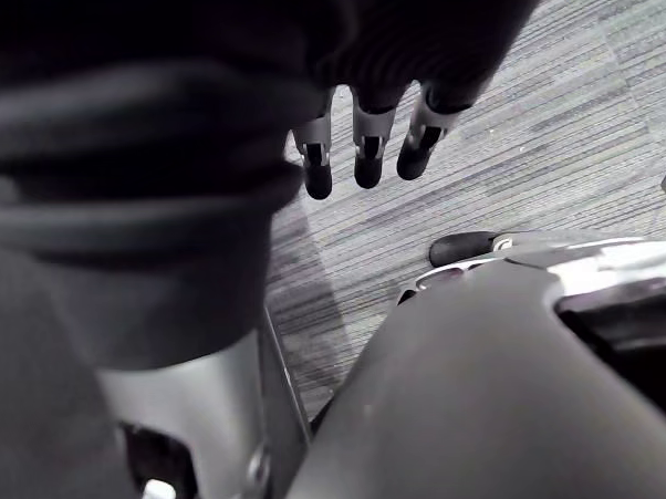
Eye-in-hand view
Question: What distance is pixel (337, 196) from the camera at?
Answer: 0.71 meters

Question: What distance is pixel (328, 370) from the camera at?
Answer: 0.70 meters

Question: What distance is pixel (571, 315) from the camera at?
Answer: 0.11 meters

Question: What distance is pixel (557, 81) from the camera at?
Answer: 0.59 meters

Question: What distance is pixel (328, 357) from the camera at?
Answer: 0.70 meters

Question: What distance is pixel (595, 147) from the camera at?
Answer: 0.58 meters

